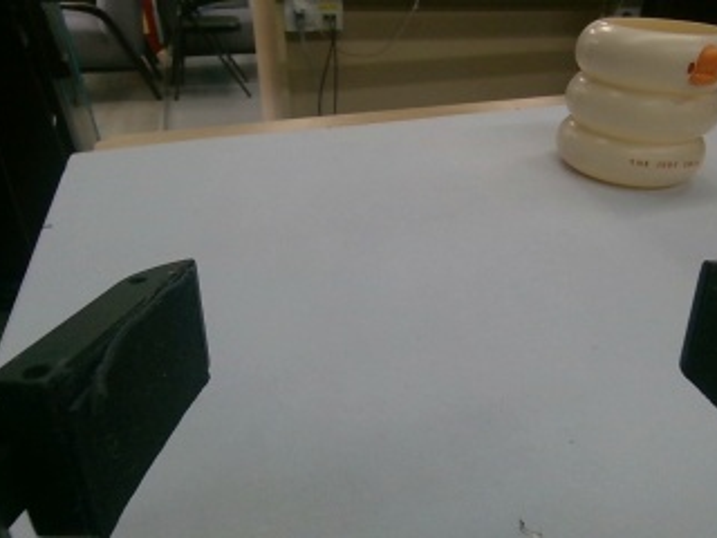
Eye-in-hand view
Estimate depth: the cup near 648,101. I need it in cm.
29.7 cm.

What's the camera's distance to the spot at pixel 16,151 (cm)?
120.8 cm.

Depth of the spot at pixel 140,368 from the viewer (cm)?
7.3 cm.

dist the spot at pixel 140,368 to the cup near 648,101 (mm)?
335 mm.

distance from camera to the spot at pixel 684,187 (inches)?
13.1 in.

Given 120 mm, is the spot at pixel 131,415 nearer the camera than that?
Yes.

